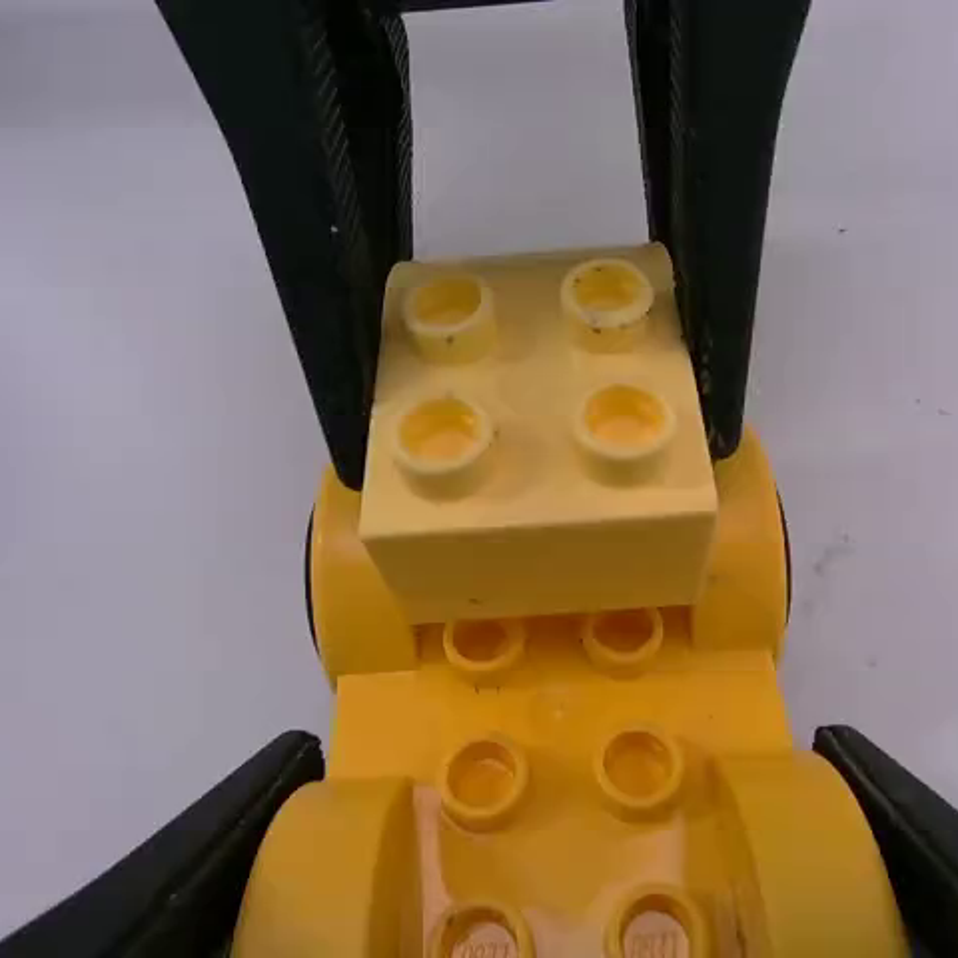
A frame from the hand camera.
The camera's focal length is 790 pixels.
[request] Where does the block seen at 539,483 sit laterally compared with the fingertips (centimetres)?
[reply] left by 0.4 cm
